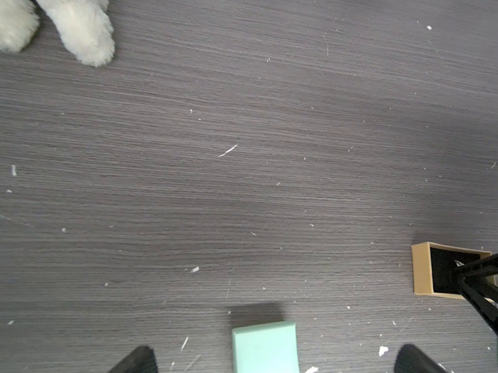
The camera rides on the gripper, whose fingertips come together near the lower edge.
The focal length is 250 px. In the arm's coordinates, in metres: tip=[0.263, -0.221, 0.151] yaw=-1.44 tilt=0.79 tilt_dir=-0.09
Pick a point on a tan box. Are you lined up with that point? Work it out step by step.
Tan box: at (423, 285)
Spot straight below the gripper: (240, 328)
Offset right in the picture ≈ 0.184 m
Offset up in the picture ≈ 0.033 m
Picture right, in the arm's axes = (cos(yaw), sin(yaw)) = (cos(-1.44), sin(-1.44)) = (0.130, -0.991)
Picture up, in the arm's axes = (-sin(yaw), cos(yaw)) = (0.991, 0.130)
Move = offset right * picture right + offset up * picture up = 0.184 * (0.130, -0.991) + 0.033 * (0.991, 0.130) = (0.057, -0.178) m
Goal = tip + move = (0.263, -0.221) + (0.057, -0.178) = (0.320, -0.399) m
Length of the move = sqrt(0.057^2 + (-0.178)^2) = 0.187 m
Lined up (within 0.02 m)? 0.187 >= 0.02, so no
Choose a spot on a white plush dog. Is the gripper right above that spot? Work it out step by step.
White plush dog: at (6, 21)
Spot straight below the gripper: (240, 328)
Offset right in the picture ≈ -0.222 m
Offset up in the picture ≈ 0.248 m
Picture right, in the arm's axes = (cos(yaw), sin(yaw)) = (cos(-1.44), sin(-1.44)) = (0.130, -0.991)
Picture up, in the arm's axes = (-sin(yaw), cos(yaw)) = (0.991, 0.130)
Move = offset right * picture right + offset up * picture up = -0.222 * (0.130, -0.991) + 0.248 * (0.991, 0.130) = (0.217, 0.252) m
Goal = tip + move = (0.263, -0.221) + (0.217, 0.252) = (0.480, 0.031) m
Length of the move = sqrt(0.217^2 + 0.252^2) = 0.333 m
Lined up (within 0.02 m)? 0.333 >= 0.02, so no
